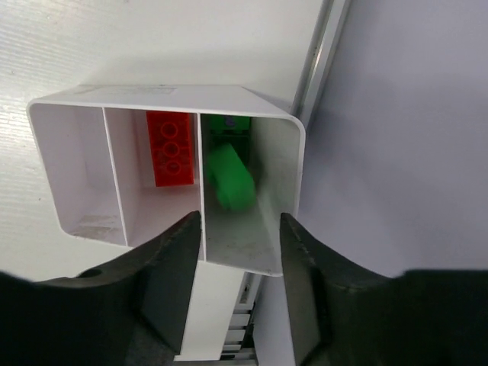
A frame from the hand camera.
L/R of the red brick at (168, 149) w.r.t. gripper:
left
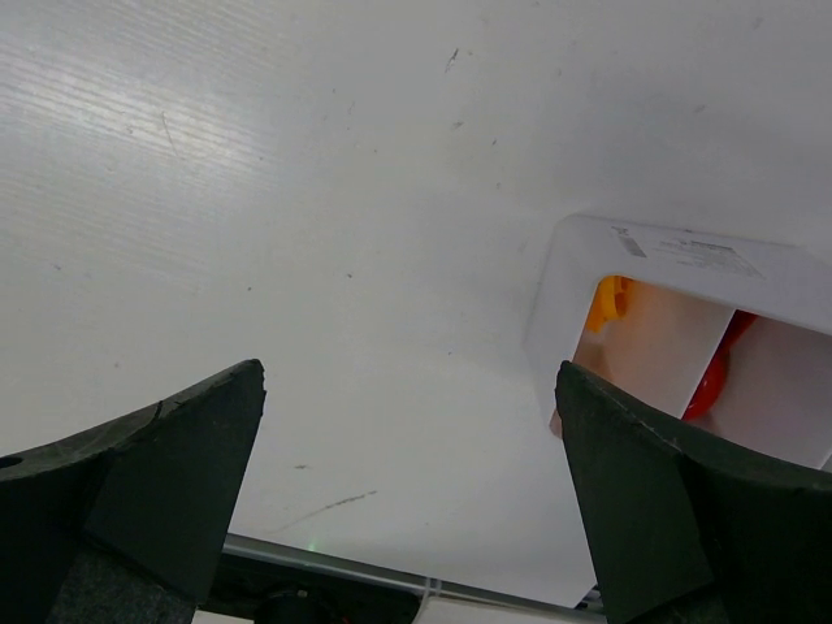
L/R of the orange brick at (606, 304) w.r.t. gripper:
right
